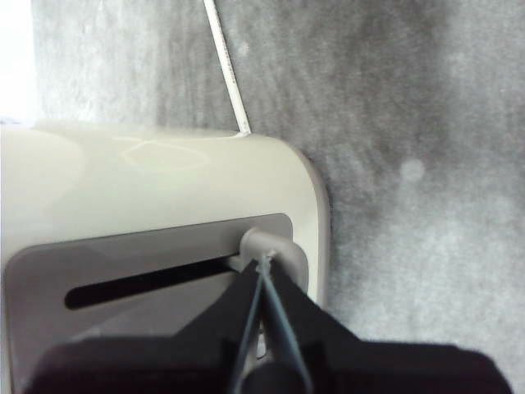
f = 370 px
Please estimate how far the grey button at pixel <267, 246> lies ahead of the gripper tips along its pointing axis. 0.8 inches
